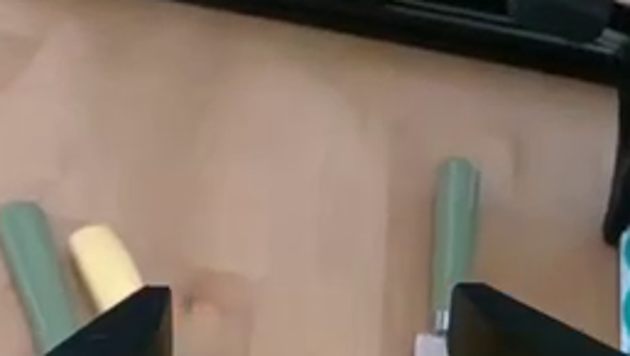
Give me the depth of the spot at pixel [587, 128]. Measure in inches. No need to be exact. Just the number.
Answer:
17
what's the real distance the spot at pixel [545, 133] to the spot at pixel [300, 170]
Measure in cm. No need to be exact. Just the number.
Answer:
14
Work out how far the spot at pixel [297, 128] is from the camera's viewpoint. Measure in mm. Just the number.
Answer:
395
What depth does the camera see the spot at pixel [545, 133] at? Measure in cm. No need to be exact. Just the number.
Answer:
43
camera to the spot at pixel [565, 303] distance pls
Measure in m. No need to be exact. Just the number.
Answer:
0.33
